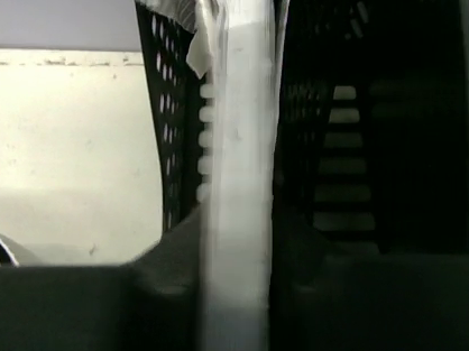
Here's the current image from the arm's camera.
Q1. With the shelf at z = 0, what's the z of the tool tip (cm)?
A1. I'd estimate 19.8 centimetres.

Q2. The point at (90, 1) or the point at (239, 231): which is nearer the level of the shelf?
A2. It's the point at (90, 1).

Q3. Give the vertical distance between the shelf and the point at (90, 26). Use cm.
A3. It's 3.4 centimetres up.

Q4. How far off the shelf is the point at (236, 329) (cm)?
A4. Its height is 25.0 centimetres.

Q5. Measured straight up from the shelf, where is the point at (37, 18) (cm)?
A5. Its height is 4.1 centimetres.

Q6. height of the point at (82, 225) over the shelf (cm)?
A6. It's 0.0 centimetres up.

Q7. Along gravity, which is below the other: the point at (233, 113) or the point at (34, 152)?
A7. The point at (34, 152) is lower.

